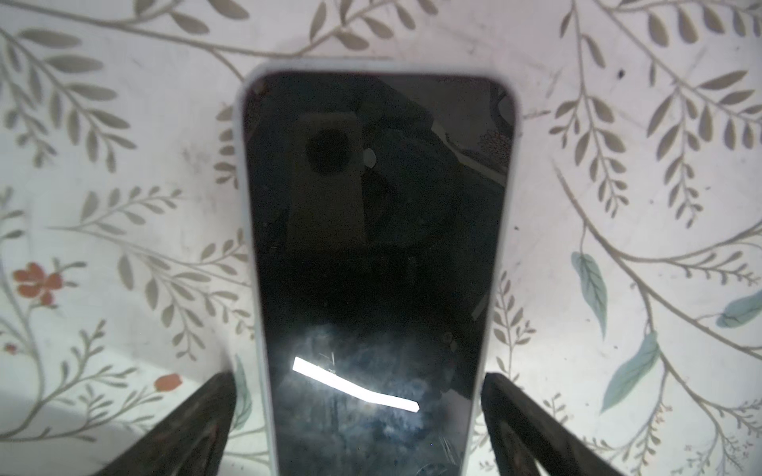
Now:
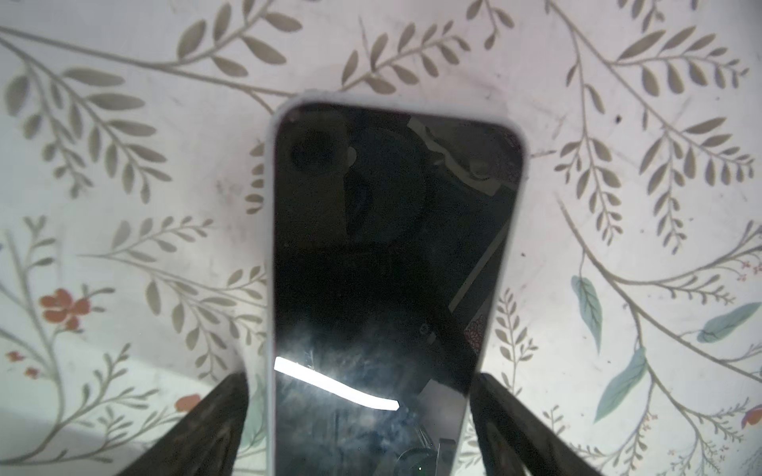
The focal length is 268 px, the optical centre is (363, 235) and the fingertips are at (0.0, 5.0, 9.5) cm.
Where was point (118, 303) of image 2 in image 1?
[91, 278]
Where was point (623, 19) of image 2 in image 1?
out of view
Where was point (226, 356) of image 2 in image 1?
[203, 334]
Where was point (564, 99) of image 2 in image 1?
[559, 52]
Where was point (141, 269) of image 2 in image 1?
[112, 242]
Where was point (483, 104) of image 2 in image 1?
[466, 59]
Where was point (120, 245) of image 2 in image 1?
[88, 217]
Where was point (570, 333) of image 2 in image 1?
[572, 315]
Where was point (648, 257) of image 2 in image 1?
[659, 231]
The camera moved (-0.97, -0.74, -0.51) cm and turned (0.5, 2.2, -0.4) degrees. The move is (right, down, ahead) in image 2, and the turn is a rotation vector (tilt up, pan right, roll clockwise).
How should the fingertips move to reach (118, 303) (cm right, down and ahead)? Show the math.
In image 1: (91, 278)
Lens distortion: small
Without the rotation = (91, 278) rotated by (-0.5, -2.2, 0.4) degrees = (69, 280)
Parallax in x = 69 - 118 = -49 px
Pixels from centre = 69 - 363 = -294 px
Depth = (focal length * move right - pixels from centre * move ahead) / parallax = (268 * (-0.97) - (-294) * (-0.51)) / (-49) = (-259.96 - 149.94) / (-49) = -409.9 / (-49) = 8.4 cm
Right of the camera = (x - centre x) * depth / focal length = (118 - 363) * 8.4 / 268 = -7.7 cm
Down from the camera = (y - centre y) * depth / focal length = (303 - 235) * 8.4 / 268 = 2.1 cm
From the fingertips = (right, down, depth) - fingertips = (-7.7, 2.1, 8.4) - (0.0, 5.0, 9.5) = (-7.7, -2.9, -1.1) cm
Is that point where the fingertips would close? no
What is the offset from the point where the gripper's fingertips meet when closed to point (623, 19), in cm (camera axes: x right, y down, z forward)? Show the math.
In image 1: out of view, so can't triangulate
Depth by eye: about 7.5 cm
Right of the camera: about 7.4 cm
Down from the camera: about -5.7 cm
From the fingertips = (right, down, depth) - fingertips = (7.4, -5.7, 7.5) - (0.0, 5.0, 9.5) = (7.4, -10.7, -2.0) cm
Is that point where the fingertips would close? no
